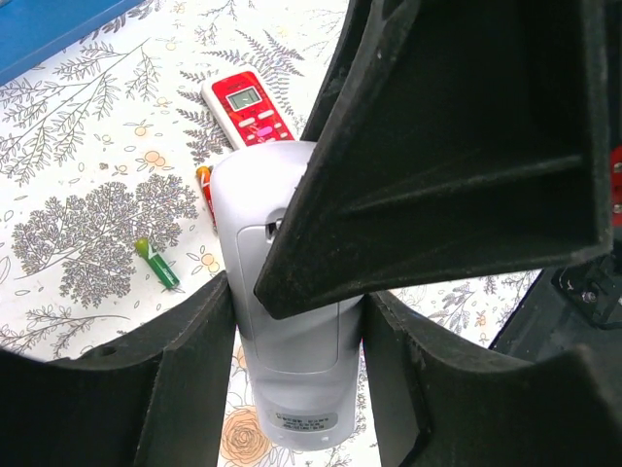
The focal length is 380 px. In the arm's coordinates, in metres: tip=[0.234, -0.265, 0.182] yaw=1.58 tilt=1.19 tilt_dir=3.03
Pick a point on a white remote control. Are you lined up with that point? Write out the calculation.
White remote control: pixel (303, 355)
Going straight down, the gripper lands at: (299, 283)
Gap right in the picture ≈ -0.002 m
Gap up in the picture ≈ -0.027 m
Picture right, in the arm's axes = (cos(yaw), sin(yaw)) = (cos(1.58), sin(1.58)) = (-0.009, 1.000)
Picture up, in the arm's axes = (-sin(yaw), cos(yaw)) = (-1.000, -0.009)
Move = gap right × picture right + gap up × picture up = -0.002 × (-0.009, 1.000) + (-0.027) × (-1.000, -0.009) = (0.027, -0.002) m
New position = tip + move = (0.234, -0.265) + (0.027, -0.002) = (0.261, -0.267) m
Distance to move = √(0.027² + (-0.002)²) = 0.027 m
Lined up (within 0.02 m)? 0.027 ≥ 0.02, so no
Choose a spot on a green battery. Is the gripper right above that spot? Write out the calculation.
Green battery: pixel (146, 250)
Going straight down, the gripper lands at: (299, 283)
Gap right in the picture ≈ -0.075 m
Gap up in the picture ≈ 0.047 m
Picture right, in the arm's axes = (cos(yaw), sin(yaw)) = (cos(1.58), sin(1.58)) = (-0.009, 1.000)
Picture up, in the arm's axes = (-sin(yaw), cos(yaw)) = (-1.000, -0.009)
Move = gap right × picture right + gap up × picture up = -0.075 × (-0.009, 1.000) + 0.047 × (-1.000, -0.009) = (-0.046, -0.075) m
New position = tip + move = (0.234, -0.265) + (-0.046, -0.075) = (0.188, -0.340) m
Distance to move = √((-0.046)² + (-0.075)²) = 0.088 m
Lined up (within 0.02 m)? 0.088 ≥ 0.02, so no
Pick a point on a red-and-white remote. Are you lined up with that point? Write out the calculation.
Red-and-white remote: pixel (243, 104)
Going straight down, the gripper lands at: (299, 283)
Gap right in the picture ≈ -0.010 m
Gap up in the picture ≈ 0.176 m
Picture right, in the arm's axes = (cos(yaw), sin(yaw)) = (cos(1.58), sin(1.58)) = (-0.009, 1.000)
Picture up, in the arm's axes = (-sin(yaw), cos(yaw)) = (-1.000, -0.009)
Move = gap right × picture right + gap up × picture up = -0.010 × (-0.009, 1.000) + 0.176 × (-1.000, -0.009) = (-0.176, -0.012) m
New position = tip + move = (0.234, -0.265) + (-0.176, -0.012) = (0.058, -0.277) m
Distance to move = √((-0.176)² + (-0.012)²) = 0.176 m
Lined up (within 0.02 m)? 0.176 ≥ 0.02, so no
